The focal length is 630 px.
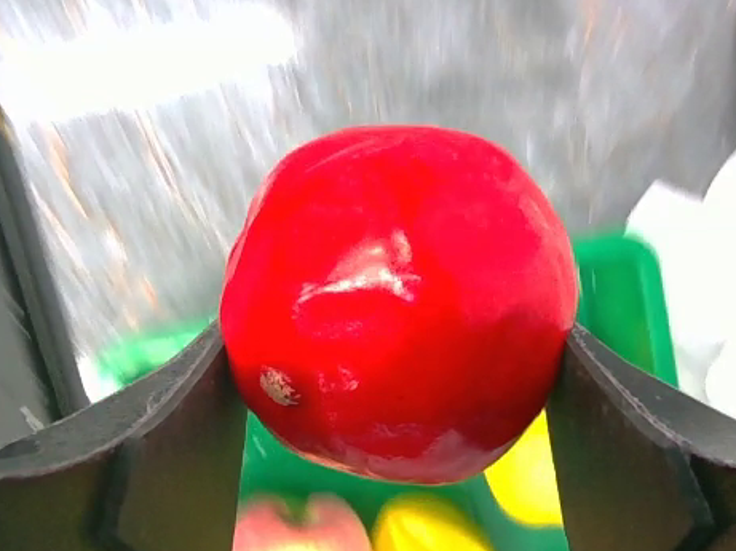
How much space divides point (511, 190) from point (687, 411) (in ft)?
0.159

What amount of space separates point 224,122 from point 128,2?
0.233ft

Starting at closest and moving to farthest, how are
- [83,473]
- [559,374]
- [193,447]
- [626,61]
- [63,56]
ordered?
[83,473] < [193,447] < [559,374] < [63,56] < [626,61]

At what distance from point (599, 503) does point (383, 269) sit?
52 millimetres

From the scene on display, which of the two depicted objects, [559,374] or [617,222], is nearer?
[559,374]

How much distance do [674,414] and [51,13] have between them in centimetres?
31.8

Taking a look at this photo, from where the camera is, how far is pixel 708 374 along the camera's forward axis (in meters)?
0.310

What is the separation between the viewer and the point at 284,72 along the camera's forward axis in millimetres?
309

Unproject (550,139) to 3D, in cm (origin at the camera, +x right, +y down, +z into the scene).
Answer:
(9.8, -7.3, 32.6)

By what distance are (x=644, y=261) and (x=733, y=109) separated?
0.132 m

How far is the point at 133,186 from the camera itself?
0.308 m

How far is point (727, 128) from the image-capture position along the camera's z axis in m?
0.335

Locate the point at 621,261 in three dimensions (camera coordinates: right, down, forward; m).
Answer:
(0.122, -0.007, 0.293)

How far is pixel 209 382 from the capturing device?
0.110 metres

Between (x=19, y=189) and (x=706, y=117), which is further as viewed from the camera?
(x=706, y=117)

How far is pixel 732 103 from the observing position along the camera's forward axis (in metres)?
0.333

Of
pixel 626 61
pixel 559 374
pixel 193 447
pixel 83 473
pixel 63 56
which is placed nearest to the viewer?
pixel 83 473

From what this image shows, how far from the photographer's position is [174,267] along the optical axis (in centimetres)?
31.5

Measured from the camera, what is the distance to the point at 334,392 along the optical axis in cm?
10.7

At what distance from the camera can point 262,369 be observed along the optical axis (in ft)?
0.366

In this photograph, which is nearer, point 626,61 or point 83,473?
point 83,473

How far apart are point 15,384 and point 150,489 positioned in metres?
0.270

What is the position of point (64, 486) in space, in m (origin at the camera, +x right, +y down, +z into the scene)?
(-0.030, 0.021, 0.065)
